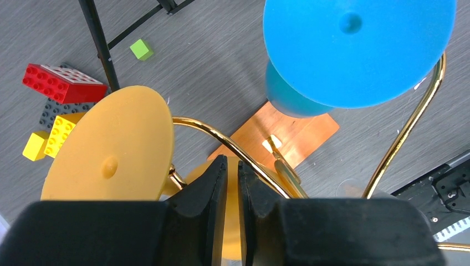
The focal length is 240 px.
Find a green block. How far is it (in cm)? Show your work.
Pixel: (141, 48)
Edges: (136, 42), (147, 57)
Size in pixels = sqrt((147 - 136)^2 + (57 - 42)^2) = 19 px
True size: about 3.0 cm
Distance = focal length * true size / size in pixels = 240 * 3.0 / 19 = 37.9 cm
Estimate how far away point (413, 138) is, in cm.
43.0
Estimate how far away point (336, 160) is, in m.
0.444
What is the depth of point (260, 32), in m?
0.414
